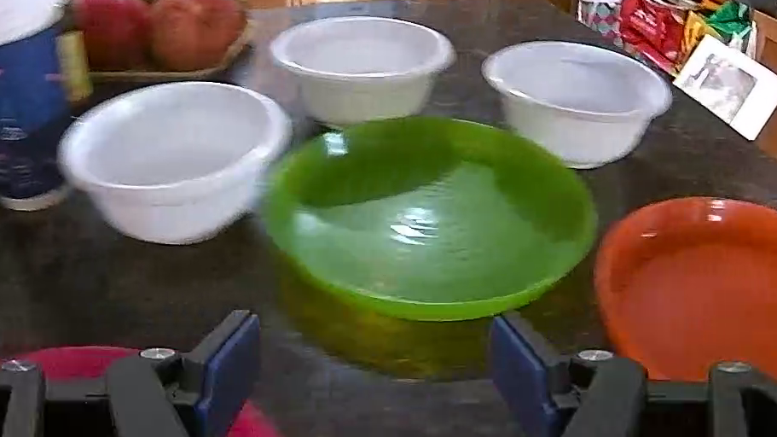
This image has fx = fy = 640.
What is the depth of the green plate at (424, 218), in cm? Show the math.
True size ≈ 19.3 cm
Edge pixels: (263, 218), (595, 218)
Apparent size = 595 − 263 = 332 px
Depth = focal length × true size / apparent size = 640 × 19.3 / 332 = 37.2 cm
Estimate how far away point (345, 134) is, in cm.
43.4
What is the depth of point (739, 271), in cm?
34.1
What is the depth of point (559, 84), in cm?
49.0
